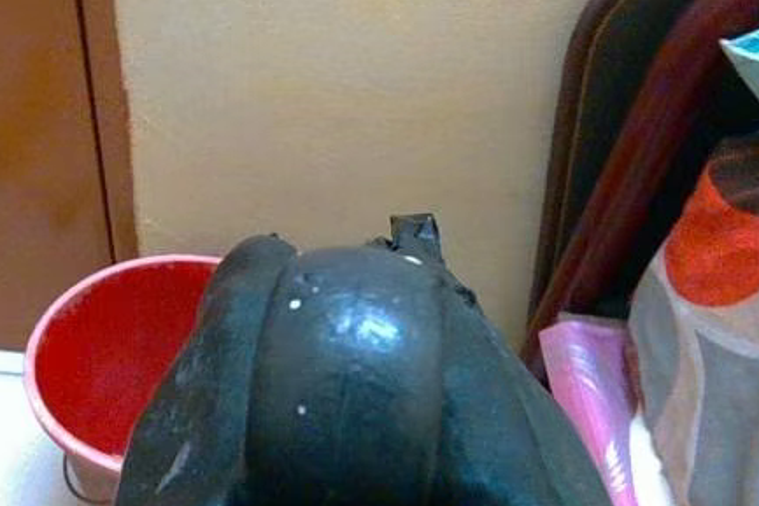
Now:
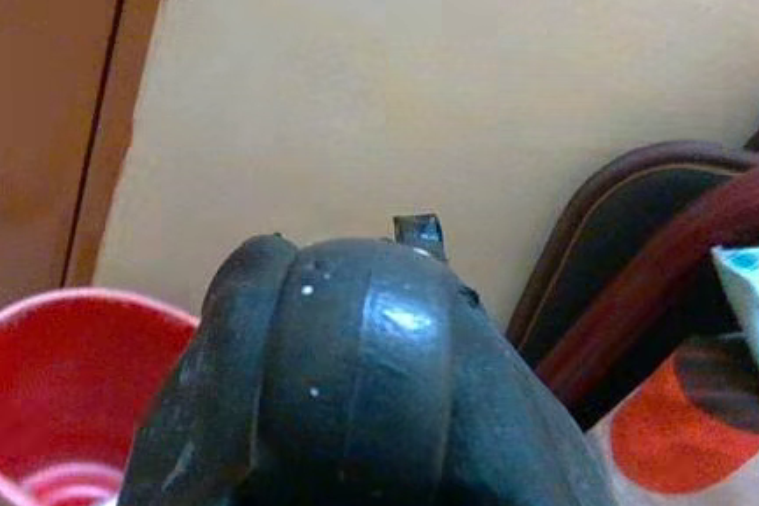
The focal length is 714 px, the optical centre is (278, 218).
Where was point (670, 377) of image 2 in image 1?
[710, 188]
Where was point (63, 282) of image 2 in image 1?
[113, 261]
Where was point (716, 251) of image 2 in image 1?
[725, 43]
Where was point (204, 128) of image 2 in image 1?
[192, 76]
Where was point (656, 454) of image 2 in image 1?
[711, 270]
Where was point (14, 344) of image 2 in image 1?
[76, 328]
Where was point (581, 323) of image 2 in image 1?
[611, 160]
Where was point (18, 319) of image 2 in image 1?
[74, 304]
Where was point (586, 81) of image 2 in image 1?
out of view
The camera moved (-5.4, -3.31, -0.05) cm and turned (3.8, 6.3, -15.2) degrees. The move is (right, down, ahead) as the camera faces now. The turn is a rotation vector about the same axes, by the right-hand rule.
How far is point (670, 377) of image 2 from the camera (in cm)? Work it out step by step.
In image 1: (710, 188)
Lens distortion: small
Without the rotation = (710, 188) rotated by (-3.8, -6.3, 15.2) degrees = (599, 334)
Disparity in x = 599 - 670 = -71 px
Pixels from centre = 599 - 278 = 321 px
Depth = (focal length * move right - pixels from centre * move ahead) / disparity = (714 * (-5.4) - 321 * (-0.05)) / (-71) = (-3855.6 - (-16.05)) / (-71) = -3839.55 / (-71) = 54.1 cm
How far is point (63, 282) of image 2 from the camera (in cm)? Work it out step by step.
In image 1: (113, 261)
Lens distortion: small
Without the rotation = (113, 261) rotated by (-3.8, -6.3, 15.2) degrees = (16, 253)
Disparity in x = 16 - 63 = -47 px
Pixels from centre = 16 - 278 = -262 px
Depth = (focal length * move right - pixels from centre * move ahead) / disparity = (714 * (-5.4) - (-262) * (-0.05)) / (-47) = (-3855.6 - 13.1) / (-47) = -3868.7 / (-47) = 82.3 cm
